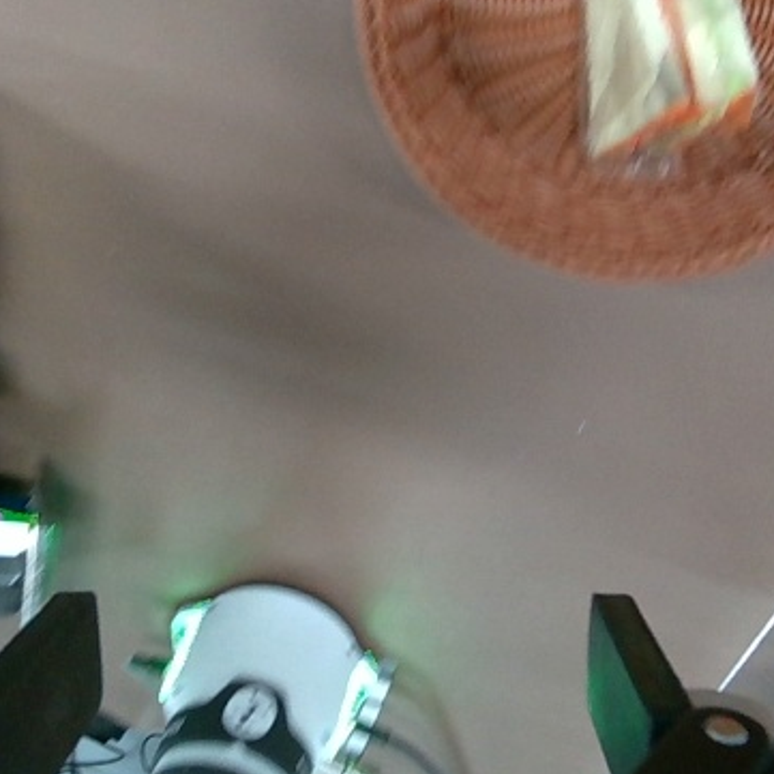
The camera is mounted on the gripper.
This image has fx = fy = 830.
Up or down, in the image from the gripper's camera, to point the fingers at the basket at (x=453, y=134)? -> Up, in its own frame.
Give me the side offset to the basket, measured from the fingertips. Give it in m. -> From here, 0.037 m to the right.
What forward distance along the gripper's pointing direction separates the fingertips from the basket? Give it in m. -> I'd say 0.330 m.
